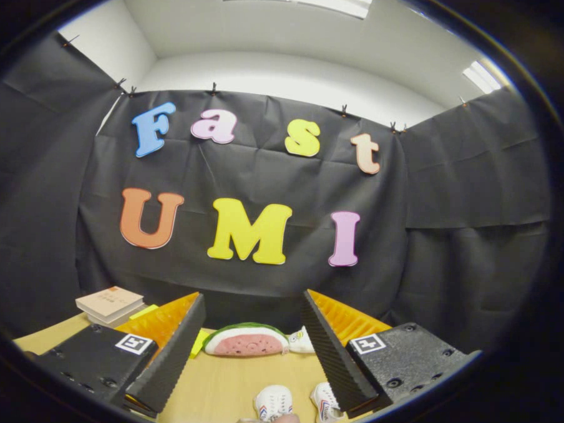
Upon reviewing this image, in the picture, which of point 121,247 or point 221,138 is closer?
point 121,247

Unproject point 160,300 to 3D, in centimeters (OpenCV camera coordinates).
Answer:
(-54.2, 47.5, 70.8)

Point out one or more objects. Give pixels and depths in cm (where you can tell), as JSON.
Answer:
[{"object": "watermelon-slice toy", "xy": [246, 340], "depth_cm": 51.3}, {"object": "wooden table", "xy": [225, 382]}]

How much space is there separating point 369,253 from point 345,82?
145.4cm

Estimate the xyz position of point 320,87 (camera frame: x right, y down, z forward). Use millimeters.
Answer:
(320, -1026, 1168)

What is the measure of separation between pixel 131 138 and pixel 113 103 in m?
0.418

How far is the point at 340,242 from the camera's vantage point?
941mm

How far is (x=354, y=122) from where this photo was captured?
1.139m

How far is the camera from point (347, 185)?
101.7 centimetres

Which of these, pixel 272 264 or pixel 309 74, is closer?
pixel 272 264

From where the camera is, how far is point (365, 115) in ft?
3.842

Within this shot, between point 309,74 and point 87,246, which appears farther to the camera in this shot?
point 309,74

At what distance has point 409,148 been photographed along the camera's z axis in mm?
1056

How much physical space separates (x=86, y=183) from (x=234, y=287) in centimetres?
100.1

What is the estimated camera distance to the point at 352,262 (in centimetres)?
93.3

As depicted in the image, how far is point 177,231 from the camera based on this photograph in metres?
0.804

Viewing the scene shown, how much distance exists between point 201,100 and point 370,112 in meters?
1.153

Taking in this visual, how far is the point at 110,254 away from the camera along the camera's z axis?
0.682 meters
